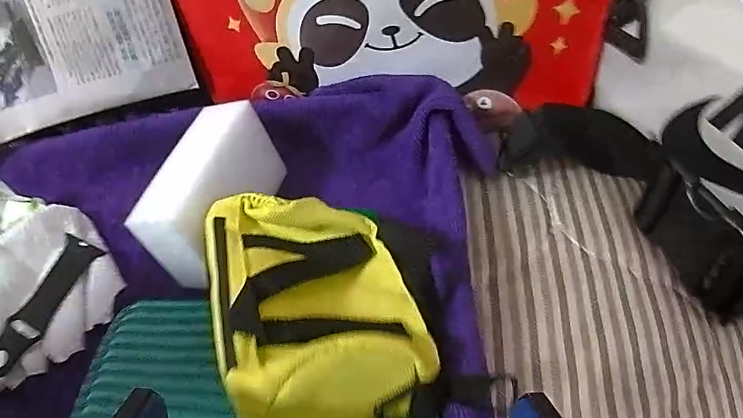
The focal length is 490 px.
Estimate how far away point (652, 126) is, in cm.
20.3
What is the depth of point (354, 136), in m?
0.25
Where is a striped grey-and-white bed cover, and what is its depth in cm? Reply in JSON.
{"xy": [643, 359], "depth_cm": 18.0}
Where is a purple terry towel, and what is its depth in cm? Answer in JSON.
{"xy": [369, 137], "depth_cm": 25.1}
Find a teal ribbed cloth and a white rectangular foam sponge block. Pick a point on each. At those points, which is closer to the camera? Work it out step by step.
Teal ribbed cloth: pixel (169, 359), depth ≈ 17.9 cm
White rectangular foam sponge block: pixel (209, 186), depth ≈ 20.0 cm
Comparison: 17.9 < 20.0
Closer: teal ribbed cloth
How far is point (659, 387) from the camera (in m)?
0.17
